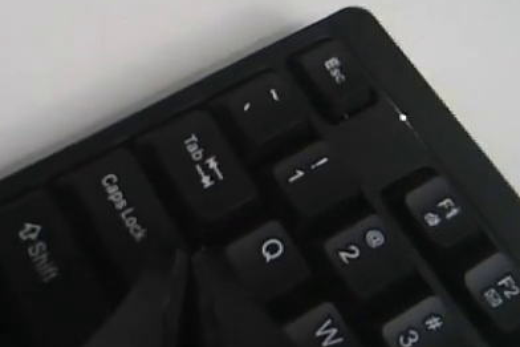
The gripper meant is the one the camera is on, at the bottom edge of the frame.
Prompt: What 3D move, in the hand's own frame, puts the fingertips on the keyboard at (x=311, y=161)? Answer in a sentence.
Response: Move 0.027 m right, 0.022 m up and 0.030 m forward.

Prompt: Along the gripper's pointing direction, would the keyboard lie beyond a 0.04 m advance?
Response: no

